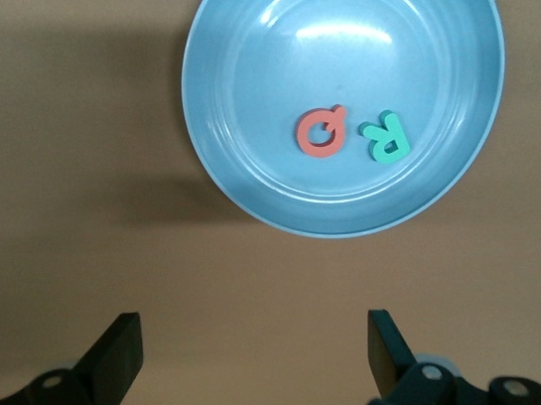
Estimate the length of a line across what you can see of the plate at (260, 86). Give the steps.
Physical size ≈ 19.6 cm
Edge pixels: (182, 87), (501, 87)
Size in pixels = 501 − 182 = 319 px
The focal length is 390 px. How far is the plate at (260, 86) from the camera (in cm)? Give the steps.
Distance from the camera = focal length × physical size ÷ size in pixels = 390 × 19.6 ÷ 319 = 24.0 cm
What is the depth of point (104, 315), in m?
0.301
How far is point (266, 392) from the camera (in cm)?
34.6
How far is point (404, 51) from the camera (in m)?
0.245
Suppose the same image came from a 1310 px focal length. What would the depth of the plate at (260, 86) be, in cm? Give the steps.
Distance from the camera = focal length × physical size ÷ size in pixels = 1310 × 19.6 ÷ 319 = 80.5 cm
